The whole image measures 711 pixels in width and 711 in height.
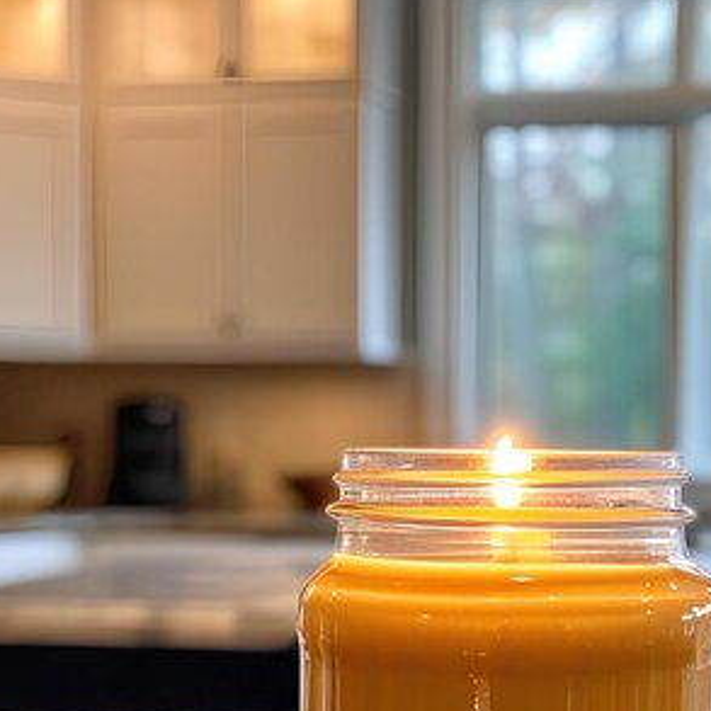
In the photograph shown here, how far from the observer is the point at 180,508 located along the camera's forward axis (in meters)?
5.59

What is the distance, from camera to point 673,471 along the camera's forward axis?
24.2 inches

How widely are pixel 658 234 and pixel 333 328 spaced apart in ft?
3.26

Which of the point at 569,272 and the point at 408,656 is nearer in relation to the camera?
the point at 408,656

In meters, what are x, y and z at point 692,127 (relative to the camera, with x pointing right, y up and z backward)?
(0.95, 0.64, -5.43)

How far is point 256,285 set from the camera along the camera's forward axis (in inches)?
211

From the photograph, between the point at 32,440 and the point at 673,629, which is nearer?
the point at 673,629

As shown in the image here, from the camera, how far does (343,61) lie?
17.4 feet

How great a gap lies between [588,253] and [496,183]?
0.33 m

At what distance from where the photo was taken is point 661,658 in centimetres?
58

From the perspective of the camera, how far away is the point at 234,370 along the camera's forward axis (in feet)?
18.8

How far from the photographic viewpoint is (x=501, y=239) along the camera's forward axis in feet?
18.4

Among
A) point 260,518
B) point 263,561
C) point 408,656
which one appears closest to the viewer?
point 408,656

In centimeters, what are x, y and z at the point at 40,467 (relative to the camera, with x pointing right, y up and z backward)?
(-86, -31, -535)

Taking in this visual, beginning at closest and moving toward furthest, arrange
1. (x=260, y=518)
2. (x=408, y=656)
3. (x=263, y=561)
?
(x=408, y=656) < (x=263, y=561) < (x=260, y=518)

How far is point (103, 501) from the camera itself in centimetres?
577

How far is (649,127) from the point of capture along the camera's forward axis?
5.48m

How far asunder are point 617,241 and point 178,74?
51.9 inches

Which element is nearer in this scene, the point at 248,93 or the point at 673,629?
the point at 673,629

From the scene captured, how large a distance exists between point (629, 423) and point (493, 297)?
0.53 m

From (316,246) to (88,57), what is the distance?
857mm

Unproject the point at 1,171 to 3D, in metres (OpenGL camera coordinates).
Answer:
(-0.95, 0.49, -5.34)

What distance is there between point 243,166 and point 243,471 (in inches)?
36.7
